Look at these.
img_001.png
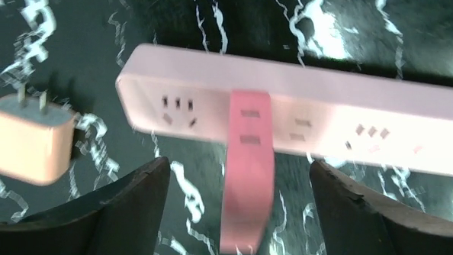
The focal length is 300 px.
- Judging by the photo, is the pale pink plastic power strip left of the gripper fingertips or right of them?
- Right
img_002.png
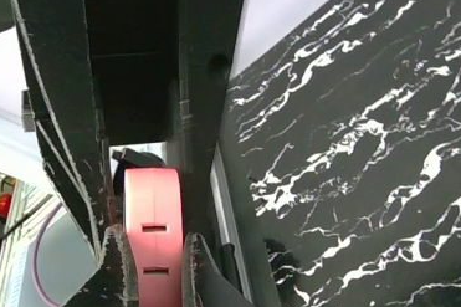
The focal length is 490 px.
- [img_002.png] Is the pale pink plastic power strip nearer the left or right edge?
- Left
